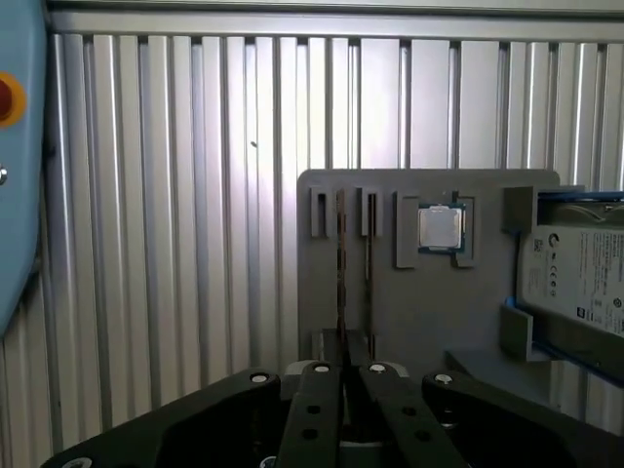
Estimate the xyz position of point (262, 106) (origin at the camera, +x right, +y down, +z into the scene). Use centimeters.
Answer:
(-3.8, -10.0, 29.2)

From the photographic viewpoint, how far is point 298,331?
0.30 meters

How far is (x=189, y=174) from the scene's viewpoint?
294 mm

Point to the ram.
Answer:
(341, 264)

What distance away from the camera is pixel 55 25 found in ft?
0.92

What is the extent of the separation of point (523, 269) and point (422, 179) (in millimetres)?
102

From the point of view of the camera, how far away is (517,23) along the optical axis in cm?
29.5

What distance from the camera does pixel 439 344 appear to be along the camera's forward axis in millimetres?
304

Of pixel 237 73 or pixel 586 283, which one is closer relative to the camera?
pixel 586 283

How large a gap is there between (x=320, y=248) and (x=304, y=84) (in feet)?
0.41

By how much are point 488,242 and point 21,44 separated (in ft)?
1.17

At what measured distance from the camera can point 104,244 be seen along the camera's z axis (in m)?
0.30

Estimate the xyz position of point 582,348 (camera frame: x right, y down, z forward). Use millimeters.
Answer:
(165, 67, 233)

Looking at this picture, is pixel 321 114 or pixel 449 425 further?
pixel 321 114

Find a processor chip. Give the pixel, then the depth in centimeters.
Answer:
(441, 229), 28.9 centimeters

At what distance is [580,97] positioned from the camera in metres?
0.30

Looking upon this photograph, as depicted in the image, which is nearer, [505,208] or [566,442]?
[566,442]

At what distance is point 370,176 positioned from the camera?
29.1 cm

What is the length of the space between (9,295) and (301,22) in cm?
28.8
